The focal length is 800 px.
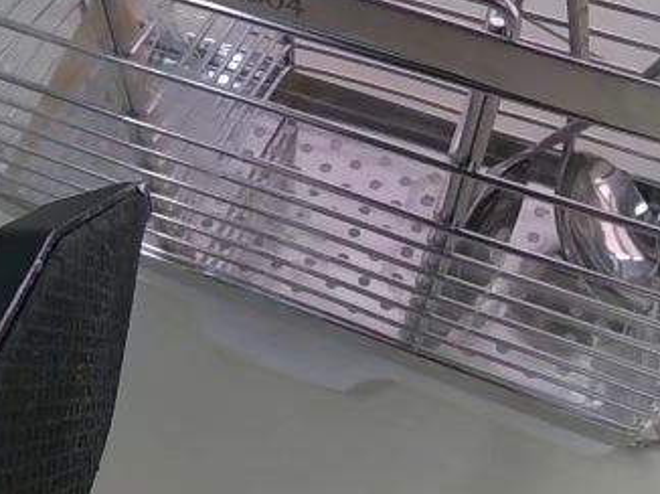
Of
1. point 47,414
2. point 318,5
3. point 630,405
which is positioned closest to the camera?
point 47,414

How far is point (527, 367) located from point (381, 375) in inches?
1.68

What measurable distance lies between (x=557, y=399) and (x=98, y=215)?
0.589 ft

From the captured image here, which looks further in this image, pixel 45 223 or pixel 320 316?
pixel 320 316

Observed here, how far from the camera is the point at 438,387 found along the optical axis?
0.25m

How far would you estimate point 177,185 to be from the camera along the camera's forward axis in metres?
0.22

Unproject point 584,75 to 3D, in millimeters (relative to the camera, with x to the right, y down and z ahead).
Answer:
(39, -26, 123)

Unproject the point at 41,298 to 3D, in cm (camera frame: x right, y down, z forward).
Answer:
(-2.5, 0.4, 7.0)

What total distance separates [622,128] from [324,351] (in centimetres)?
14.0

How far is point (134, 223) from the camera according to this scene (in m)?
0.10

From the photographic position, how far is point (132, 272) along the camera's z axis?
98mm

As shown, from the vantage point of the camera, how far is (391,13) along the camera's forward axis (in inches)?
4.93

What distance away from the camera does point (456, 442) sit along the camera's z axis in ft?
0.79

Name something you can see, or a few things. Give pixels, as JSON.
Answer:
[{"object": "metal spoon", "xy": [588, 225]}]

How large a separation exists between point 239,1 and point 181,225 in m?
0.11

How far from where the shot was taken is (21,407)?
66 millimetres

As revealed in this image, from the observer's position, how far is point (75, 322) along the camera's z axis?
7.8 centimetres

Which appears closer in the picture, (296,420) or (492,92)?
(492,92)
